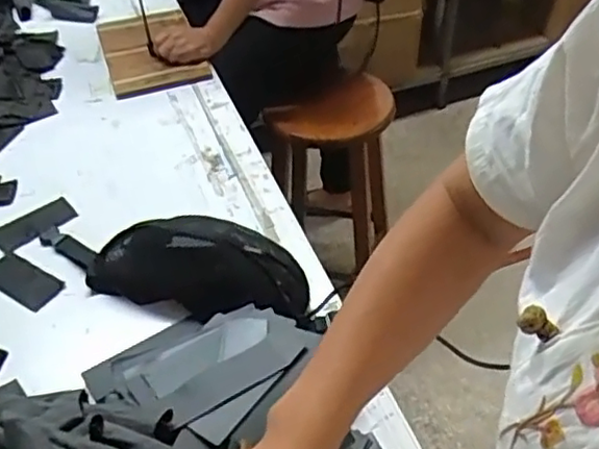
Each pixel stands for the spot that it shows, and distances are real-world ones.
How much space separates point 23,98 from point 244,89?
438mm

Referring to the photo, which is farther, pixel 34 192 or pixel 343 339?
pixel 34 192

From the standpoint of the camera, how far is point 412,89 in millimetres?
2372

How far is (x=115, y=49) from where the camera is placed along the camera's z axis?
130.3 centimetres

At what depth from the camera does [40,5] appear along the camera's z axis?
142.5 centimetres

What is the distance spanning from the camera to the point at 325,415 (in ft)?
1.432

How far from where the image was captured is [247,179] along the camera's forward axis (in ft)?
3.486

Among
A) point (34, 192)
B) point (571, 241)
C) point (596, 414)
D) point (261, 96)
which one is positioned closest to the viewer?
point (596, 414)

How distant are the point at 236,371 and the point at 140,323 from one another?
0.738 feet

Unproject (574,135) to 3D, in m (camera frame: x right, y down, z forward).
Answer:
(0.124, -0.040, 0.299)

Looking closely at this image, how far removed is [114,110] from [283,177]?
1.824ft

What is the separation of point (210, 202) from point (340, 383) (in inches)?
26.02

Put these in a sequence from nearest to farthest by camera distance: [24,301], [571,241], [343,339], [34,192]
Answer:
[571,241]
[343,339]
[24,301]
[34,192]

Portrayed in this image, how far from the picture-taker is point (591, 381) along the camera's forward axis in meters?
0.260

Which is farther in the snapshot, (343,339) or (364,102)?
(364,102)

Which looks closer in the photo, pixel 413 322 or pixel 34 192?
pixel 413 322

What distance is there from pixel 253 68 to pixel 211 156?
14.33 inches

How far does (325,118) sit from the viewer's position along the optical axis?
4.932 feet

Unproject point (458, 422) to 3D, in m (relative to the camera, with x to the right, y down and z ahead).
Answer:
(0.384, 0.477, 1.602)

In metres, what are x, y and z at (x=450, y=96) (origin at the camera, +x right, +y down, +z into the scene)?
(0.568, -0.482, 2.508)

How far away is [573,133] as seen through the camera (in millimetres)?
299

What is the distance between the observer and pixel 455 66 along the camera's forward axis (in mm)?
2468

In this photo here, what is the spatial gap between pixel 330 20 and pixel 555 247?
114.4 cm
